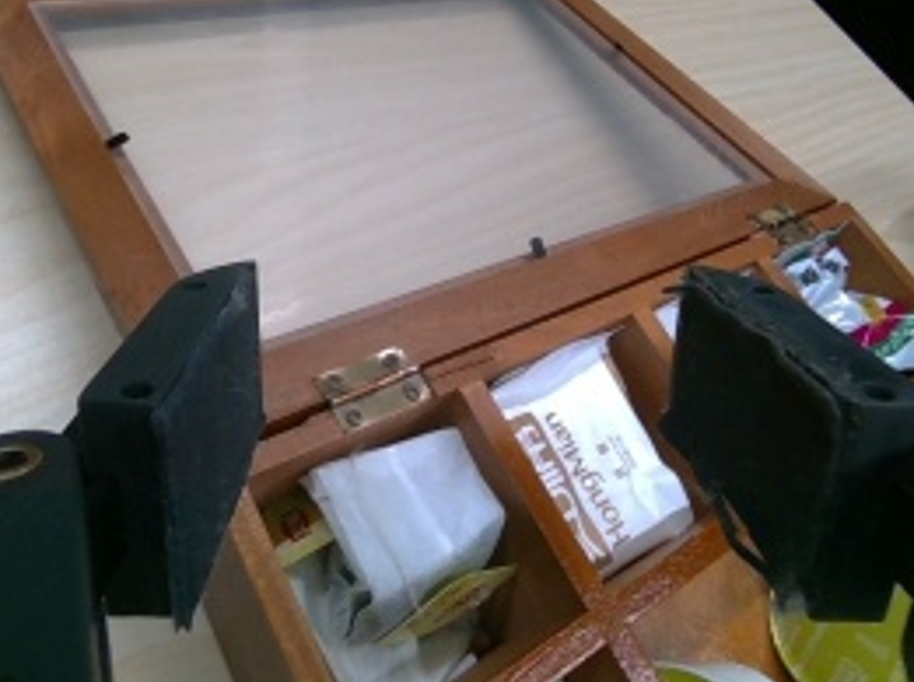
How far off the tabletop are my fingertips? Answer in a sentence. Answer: The tips are 0.112 m up.
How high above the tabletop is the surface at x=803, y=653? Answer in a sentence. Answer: Its height is 0.018 m.
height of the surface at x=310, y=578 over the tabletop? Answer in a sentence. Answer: It's 0.035 m up.
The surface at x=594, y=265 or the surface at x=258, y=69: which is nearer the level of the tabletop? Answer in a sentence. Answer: The surface at x=258, y=69 is lower.
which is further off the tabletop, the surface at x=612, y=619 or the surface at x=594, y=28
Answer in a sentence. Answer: The surface at x=612, y=619 is higher.
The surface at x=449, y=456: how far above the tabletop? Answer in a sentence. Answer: Its height is 0.044 m.
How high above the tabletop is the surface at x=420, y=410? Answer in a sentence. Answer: Its height is 0.048 m.
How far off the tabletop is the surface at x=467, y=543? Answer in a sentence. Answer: It's 0.047 m up.
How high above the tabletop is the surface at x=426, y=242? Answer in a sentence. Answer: Its height is 0.000 m.
